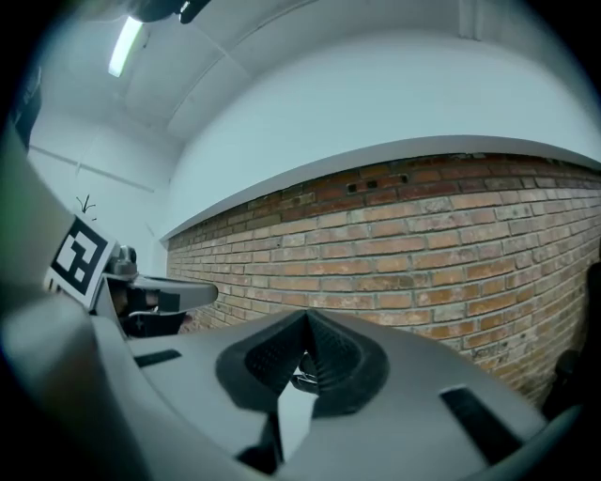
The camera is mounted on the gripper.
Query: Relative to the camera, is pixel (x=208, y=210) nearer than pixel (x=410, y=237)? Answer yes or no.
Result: No
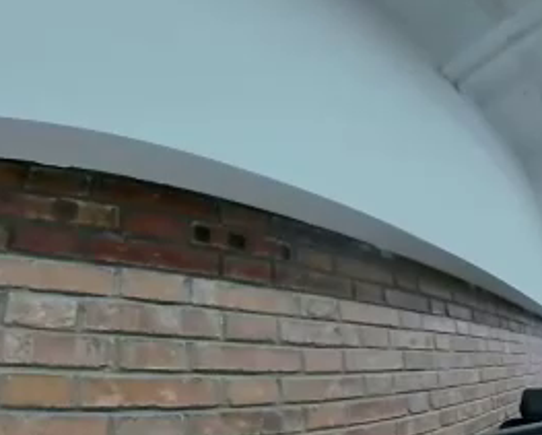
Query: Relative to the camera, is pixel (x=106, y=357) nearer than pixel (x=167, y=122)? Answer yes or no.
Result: Yes
